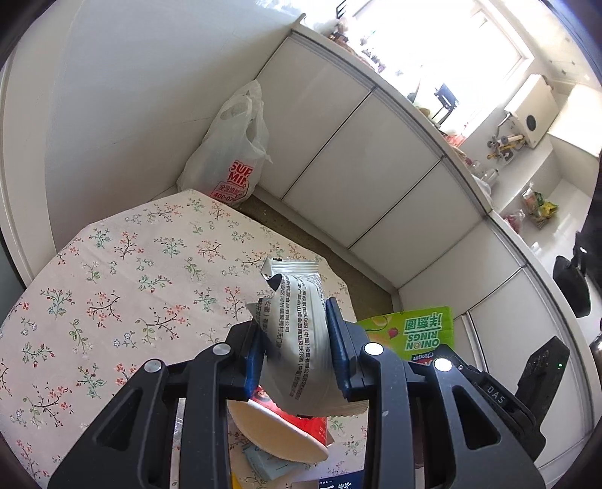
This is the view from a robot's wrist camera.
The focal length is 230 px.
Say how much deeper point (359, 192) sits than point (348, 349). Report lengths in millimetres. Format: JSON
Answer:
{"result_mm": 866}
